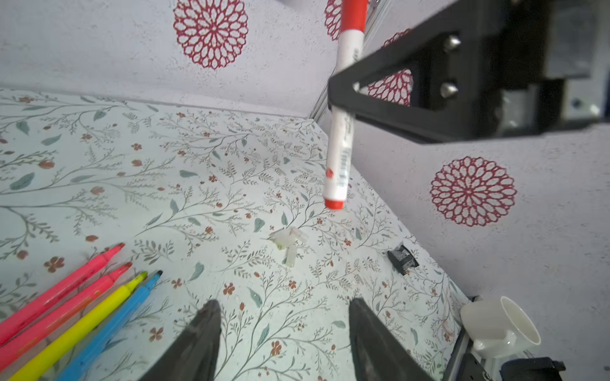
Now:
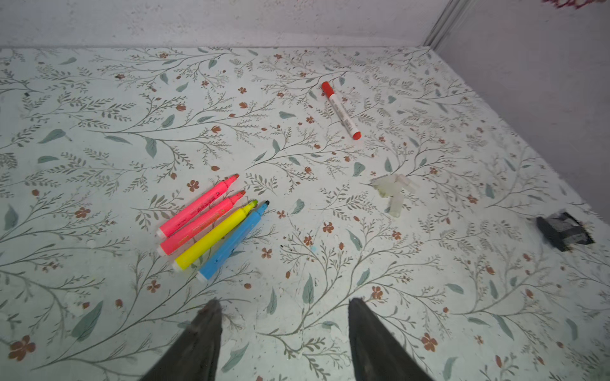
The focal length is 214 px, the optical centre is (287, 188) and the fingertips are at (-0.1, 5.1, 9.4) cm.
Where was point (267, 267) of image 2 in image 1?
[155, 352]
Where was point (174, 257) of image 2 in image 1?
[11, 373]
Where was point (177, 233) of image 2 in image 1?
[19, 336]
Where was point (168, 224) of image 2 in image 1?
[4, 326]
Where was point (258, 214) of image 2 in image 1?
[146, 289]
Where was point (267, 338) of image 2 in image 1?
out of view
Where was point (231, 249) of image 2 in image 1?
[105, 341]
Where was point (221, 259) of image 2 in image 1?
[89, 358]
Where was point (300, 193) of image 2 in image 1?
[199, 256]
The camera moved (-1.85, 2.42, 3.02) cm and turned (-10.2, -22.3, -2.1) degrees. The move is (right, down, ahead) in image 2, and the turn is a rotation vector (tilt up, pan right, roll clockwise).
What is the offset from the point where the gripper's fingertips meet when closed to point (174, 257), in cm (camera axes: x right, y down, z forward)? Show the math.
Same point in image 1: (11, 373)
Lens distortion: small, but non-square pixels can throw off triangulation
Depth: about 25.2 cm
Right of the camera: about -13.2 cm
Down from the camera: about 7.6 cm
From the fingertips = (right, down, depth) - fingertips = (-13.2, 7.6, 25.2) - (-0.1, 5.1, 9.4) = (-13.1, 2.5, 15.8) cm
If I closed now, would that point be between the fingertips? no
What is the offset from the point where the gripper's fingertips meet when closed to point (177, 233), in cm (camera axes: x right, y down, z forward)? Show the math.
Same point in image 1: (19, 336)
Lens distortion: small, but non-square pixels can throw off triangulation
Depth: about 25.4 cm
Right of the camera: about -13.0 cm
Down from the camera: about 5.0 cm
From the fingertips = (right, down, depth) - fingertips = (-13.0, 5.0, 25.4) - (-0.1, 5.1, 9.4) = (-12.9, -0.1, 16.0) cm
If I closed now, would that point be between the fingertips? no
